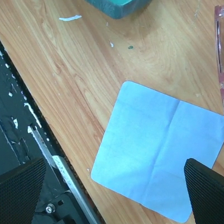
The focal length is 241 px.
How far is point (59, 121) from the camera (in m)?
0.33
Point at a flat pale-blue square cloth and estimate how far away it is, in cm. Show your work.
Location: (157, 157)
Opposite edges: (139, 203), (178, 99)
Apparent size = √((178 − 139)² + (203 − 99)²) = 111 px
Physical size ≈ 13.7 cm
Depth = focal length × physical size / apparent size = 241 × 13.7 / 111 = 29.7 cm
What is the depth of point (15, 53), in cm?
35.0
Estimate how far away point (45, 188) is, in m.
0.35
